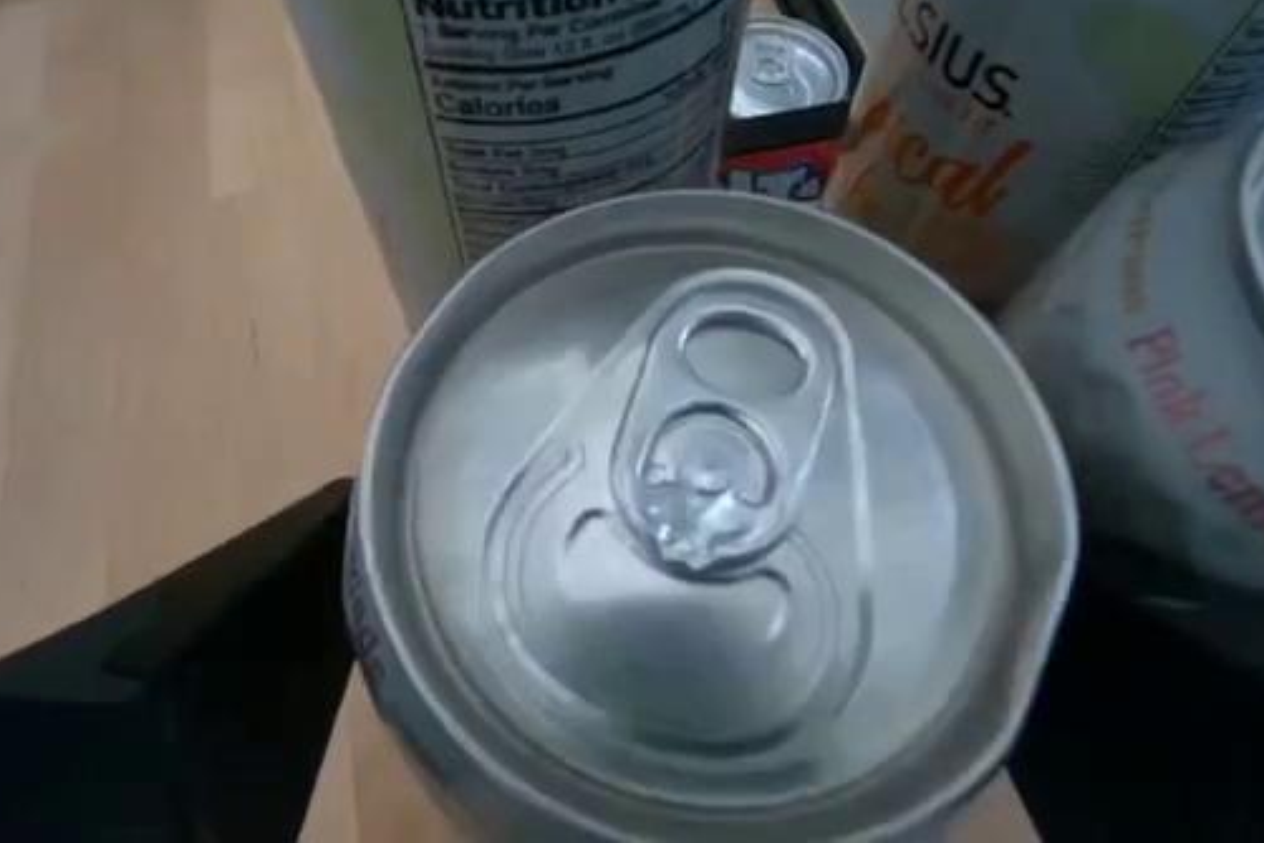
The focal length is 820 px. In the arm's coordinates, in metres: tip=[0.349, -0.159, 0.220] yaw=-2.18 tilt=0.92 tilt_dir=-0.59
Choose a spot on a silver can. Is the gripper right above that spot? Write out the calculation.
Silver can: pixel (712, 538)
Going straight down, the gripper lands at: (650, 529)
Offset right in the picture ≈ 0.003 m
Offset up in the picture ≈ -0.016 m
Picture right, in the arm's axes = (cos(yaw), sin(yaw)) = (cos(-2.18), sin(-2.18)) = (-0.572, -0.820)
Picture up, in the arm's axes = (-sin(yaw), cos(yaw)) = (0.820, -0.572)
Move = offset right * picture right + offset up * picture up = 0.003 * (-0.572, -0.820) + (-0.016) * (0.820, -0.572) = (-0.015, 0.007) m
Target = tip + move = (0.349, -0.159) + (-0.015, 0.007) = (0.334, -0.152) m
Distance to move = sqrt((-0.015)^2 + 0.007^2) = 0.017 m
Lined up (within 0.02 m)? 0.017 < 0.02, so yes
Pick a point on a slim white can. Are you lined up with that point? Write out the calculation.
Slim white can: pixel (523, 56)
Going straight down, the gripper lands at: (650, 529)
Offset right in the picture ≈ -0.014 m
Offset up in the picture ≈ 0.029 m
Picture right, in the arm's axes = (cos(yaw), sin(yaw)) = (cos(-2.18), sin(-2.18)) = (-0.572, -0.820)
Picture up, in the arm's axes = (-sin(yaw), cos(yaw)) = (0.820, -0.572)
Move = offset right * picture right + offset up * picture up = -0.014 * (-0.572, -0.820) + 0.029 * (0.820, -0.572) = (0.032, -0.005) m
Target = tip + move = (0.349, -0.159) + (0.032, -0.005) = (0.381, -0.164) m
Distance to move = sqrt(0.032^2 + (-0.005)^2) = 0.032 m
Lined up (within 0.02 m)? 0.032 >= 0.02, so no
